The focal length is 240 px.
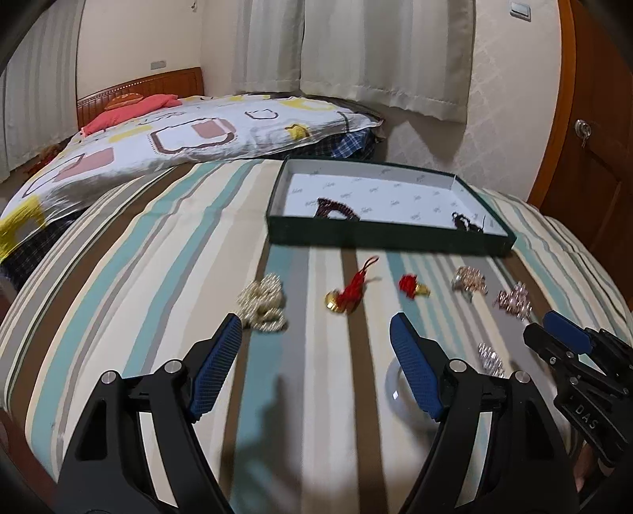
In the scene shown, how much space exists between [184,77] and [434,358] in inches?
113.57

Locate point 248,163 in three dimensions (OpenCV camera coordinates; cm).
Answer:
(-13.8, -18.7, 45.7)

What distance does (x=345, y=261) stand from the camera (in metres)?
0.245

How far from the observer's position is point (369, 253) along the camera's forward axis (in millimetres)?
258

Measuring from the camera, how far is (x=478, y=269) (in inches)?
9.84

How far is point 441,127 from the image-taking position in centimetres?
79.1

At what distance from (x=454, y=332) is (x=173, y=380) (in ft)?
0.683

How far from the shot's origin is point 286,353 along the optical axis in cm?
16.4

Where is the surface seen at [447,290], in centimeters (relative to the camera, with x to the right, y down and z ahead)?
(13.2, 3.6, 22.1)

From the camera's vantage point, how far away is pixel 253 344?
167 millimetres

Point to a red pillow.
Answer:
[129,110]

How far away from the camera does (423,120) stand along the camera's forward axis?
2.732 feet

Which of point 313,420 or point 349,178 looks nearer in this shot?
point 313,420

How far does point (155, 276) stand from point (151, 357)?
0.093m

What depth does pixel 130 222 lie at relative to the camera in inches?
10.91

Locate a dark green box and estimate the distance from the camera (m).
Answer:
(380, 237), 0.253 m

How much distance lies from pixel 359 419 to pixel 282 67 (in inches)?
57.81

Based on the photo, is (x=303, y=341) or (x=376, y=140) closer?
(x=303, y=341)

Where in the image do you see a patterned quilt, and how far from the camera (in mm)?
(166, 138), 541 mm

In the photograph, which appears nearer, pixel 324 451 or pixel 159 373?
pixel 159 373
